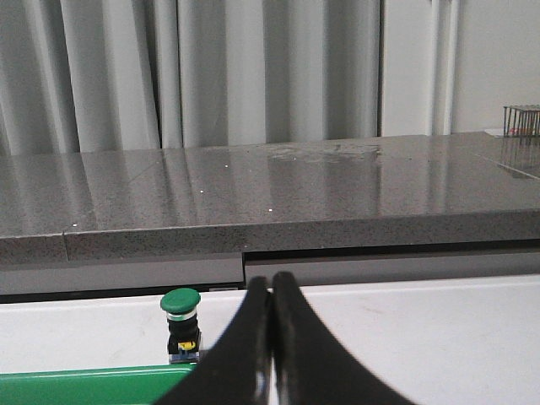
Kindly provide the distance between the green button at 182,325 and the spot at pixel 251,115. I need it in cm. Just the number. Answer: 80
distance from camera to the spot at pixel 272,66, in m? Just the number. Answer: 1.08
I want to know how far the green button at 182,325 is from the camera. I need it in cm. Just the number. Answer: 40
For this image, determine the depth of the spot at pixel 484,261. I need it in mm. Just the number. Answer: 557
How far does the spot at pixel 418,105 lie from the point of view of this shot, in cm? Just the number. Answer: 111
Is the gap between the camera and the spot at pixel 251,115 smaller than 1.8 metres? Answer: Yes.
